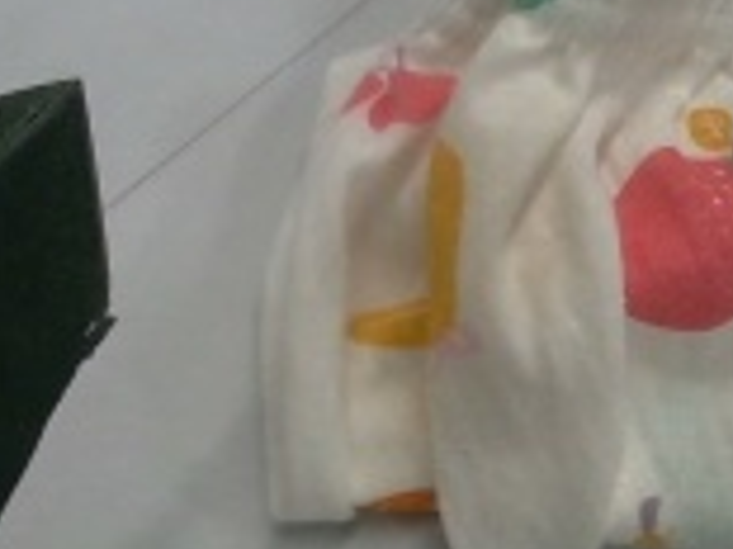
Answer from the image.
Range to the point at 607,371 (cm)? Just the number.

14.8

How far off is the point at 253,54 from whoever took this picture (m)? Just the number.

0.200

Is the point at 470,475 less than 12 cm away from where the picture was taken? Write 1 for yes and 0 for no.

0

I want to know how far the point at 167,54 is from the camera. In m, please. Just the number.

0.195

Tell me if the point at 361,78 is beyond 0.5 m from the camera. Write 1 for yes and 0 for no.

0

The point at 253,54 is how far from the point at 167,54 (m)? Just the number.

0.016

